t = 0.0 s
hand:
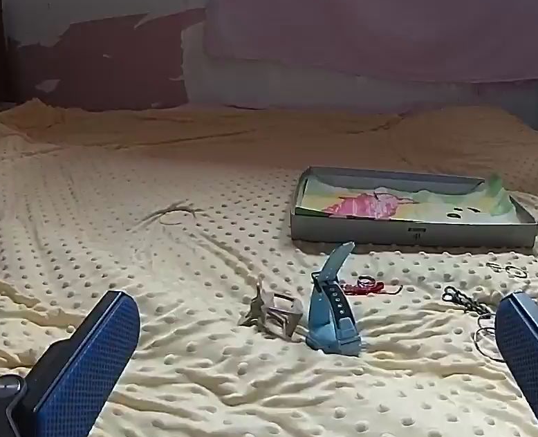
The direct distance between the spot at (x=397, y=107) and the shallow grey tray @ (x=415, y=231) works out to 3.2 feet.
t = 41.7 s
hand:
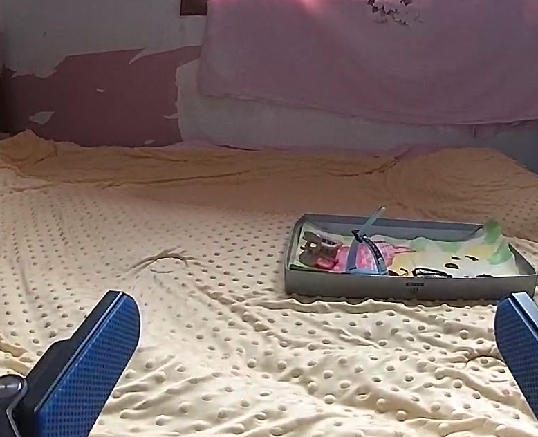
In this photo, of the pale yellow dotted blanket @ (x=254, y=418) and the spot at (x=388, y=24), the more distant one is the spot at (x=388, y=24).
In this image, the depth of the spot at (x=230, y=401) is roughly 1.1 feet.
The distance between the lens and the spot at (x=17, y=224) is 2.2 feet.
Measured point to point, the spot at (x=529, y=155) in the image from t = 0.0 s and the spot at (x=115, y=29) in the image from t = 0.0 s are 4.8 feet apart.
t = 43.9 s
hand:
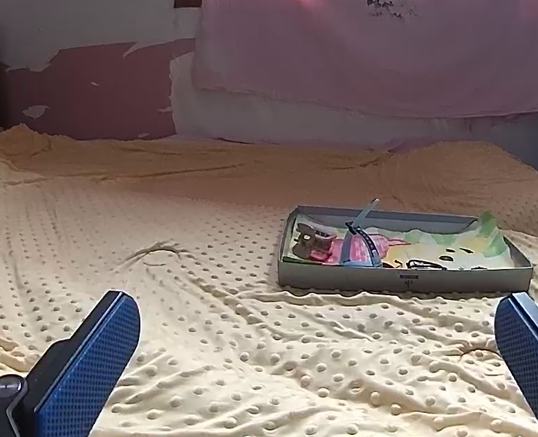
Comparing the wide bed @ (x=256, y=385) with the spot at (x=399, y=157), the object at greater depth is the spot at (x=399, y=157).
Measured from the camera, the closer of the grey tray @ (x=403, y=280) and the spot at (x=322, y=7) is the grey tray @ (x=403, y=280).
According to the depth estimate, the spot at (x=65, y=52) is 4.8 feet from the camera.
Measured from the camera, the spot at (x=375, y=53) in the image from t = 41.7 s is 4.3 feet away.
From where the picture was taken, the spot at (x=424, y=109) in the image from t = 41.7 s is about 4.4 feet away.
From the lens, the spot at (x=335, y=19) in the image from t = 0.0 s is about 4.3 feet away.
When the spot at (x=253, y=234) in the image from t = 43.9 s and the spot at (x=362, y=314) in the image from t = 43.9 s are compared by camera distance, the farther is the spot at (x=253, y=234) in the image from t = 43.9 s.
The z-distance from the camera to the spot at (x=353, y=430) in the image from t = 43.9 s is 1.0 feet.
